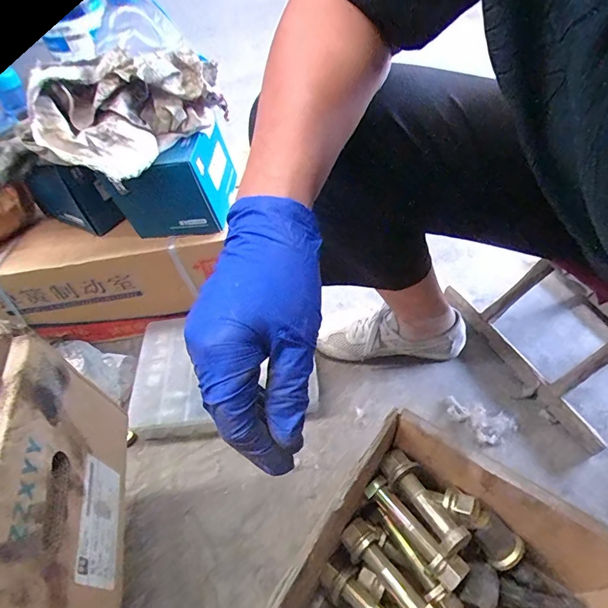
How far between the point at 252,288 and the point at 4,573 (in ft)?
0.751

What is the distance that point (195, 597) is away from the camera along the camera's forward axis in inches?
19.82

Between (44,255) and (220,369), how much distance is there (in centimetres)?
57.8

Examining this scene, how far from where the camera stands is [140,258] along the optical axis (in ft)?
2.032

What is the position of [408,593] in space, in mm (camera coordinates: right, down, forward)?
(110, 304, 418)

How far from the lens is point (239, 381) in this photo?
20.2cm

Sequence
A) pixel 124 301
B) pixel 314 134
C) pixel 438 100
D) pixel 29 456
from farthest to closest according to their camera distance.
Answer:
pixel 124 301 → pixel 438 100 → pixel 29 456 → pixel 314 134

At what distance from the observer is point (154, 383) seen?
65.2 centimetres

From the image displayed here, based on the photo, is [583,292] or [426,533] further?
[583,292]

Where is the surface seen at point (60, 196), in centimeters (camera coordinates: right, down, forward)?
(-36.0, -15.8, 58.8)

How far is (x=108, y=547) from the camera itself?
34.1cm

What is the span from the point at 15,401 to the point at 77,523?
0.355ft

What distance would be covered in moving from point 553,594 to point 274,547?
0.323m

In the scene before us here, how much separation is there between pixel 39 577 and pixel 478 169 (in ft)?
1.628

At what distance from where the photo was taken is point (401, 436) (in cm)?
47.5

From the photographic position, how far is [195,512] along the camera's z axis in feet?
1.840

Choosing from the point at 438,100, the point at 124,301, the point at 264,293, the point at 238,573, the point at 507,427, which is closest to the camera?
the point at 264,293

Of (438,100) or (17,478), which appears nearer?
(17,478)

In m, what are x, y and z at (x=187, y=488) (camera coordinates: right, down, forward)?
(-0.173, 0.273, 0.587)

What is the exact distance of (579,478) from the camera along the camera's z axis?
55.2cm

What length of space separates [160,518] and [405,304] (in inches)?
18.59

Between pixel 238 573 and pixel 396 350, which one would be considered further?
pixel 396 350

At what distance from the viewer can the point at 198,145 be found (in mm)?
545
